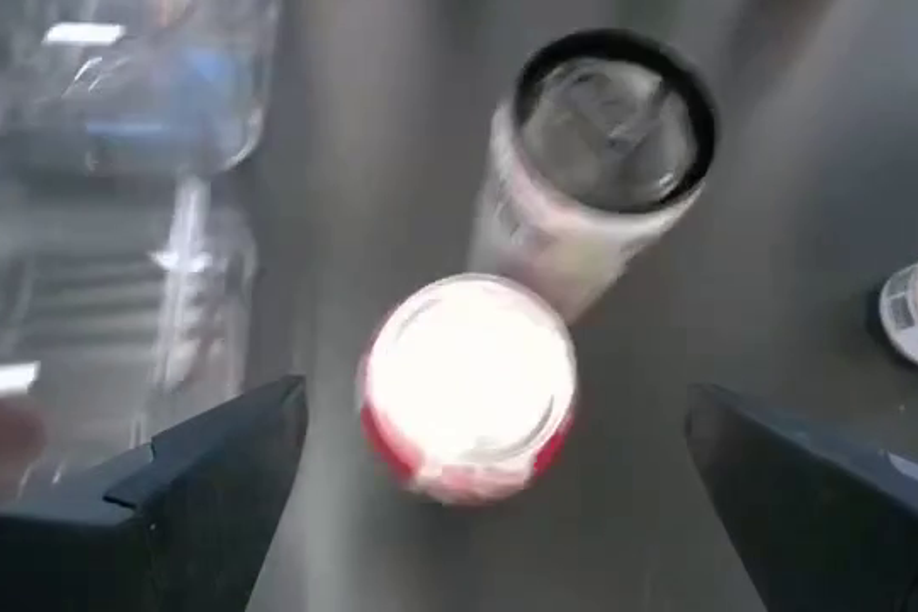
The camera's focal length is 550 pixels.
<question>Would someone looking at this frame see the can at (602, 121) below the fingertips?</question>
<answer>No.</answer>
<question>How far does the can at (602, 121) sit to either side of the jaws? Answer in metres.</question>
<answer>Roughly 0.030 m right for the can at (602, 121).</answer>
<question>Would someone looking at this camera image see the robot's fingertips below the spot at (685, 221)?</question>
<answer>Yes.</answer>
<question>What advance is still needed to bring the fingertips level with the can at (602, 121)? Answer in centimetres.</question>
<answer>Close to 5.4 cm.</answer>
